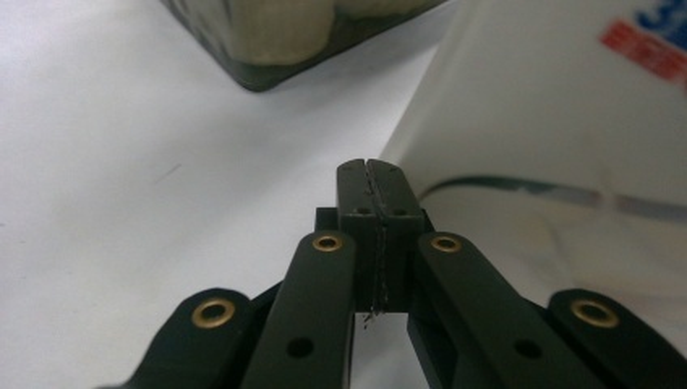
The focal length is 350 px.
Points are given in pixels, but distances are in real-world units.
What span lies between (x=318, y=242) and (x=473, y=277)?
0.032m

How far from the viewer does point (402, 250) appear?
0.081 m

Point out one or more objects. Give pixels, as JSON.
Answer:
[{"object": "white bottle", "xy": [559, 98]}]

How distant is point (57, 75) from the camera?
0.459 feet

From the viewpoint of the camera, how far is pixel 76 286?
102mm

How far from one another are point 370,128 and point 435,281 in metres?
0.090

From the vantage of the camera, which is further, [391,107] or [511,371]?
[391,107]

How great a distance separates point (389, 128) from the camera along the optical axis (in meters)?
0.145

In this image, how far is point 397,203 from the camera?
8.6 centimetres

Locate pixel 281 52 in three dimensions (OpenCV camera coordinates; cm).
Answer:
(-2.4, -5.6, 13.7)

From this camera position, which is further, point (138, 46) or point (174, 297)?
point (138, 46)

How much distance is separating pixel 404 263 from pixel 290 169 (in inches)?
2.52

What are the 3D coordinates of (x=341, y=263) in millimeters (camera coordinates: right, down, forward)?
(-1, 13, 69)

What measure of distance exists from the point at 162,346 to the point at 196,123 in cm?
10.1

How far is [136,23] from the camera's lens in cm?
16.0

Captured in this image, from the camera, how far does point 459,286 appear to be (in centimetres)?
6.3

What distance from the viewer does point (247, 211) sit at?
4.71 inches

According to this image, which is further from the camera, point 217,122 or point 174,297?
point 217,122
